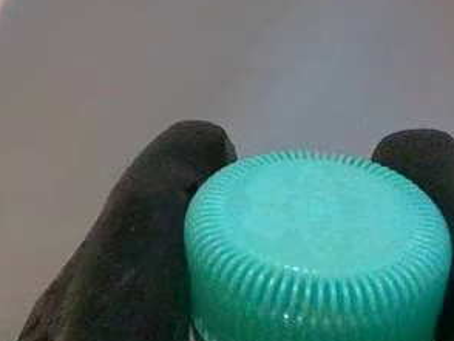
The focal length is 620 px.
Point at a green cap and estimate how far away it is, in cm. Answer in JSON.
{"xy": [318, 253], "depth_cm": 6.4}
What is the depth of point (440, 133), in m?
0.091
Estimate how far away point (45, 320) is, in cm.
6.2
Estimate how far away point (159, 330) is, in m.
0.059
